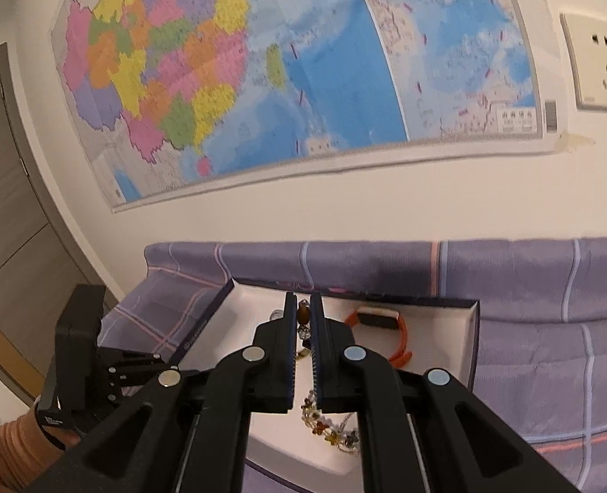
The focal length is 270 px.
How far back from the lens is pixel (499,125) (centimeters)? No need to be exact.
17 centimeters.
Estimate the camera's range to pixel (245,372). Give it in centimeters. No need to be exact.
7 centimeters.
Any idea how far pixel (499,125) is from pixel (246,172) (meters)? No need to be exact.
0.30 meters.
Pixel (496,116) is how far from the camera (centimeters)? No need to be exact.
17 centimeters.
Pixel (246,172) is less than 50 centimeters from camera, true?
Yes.
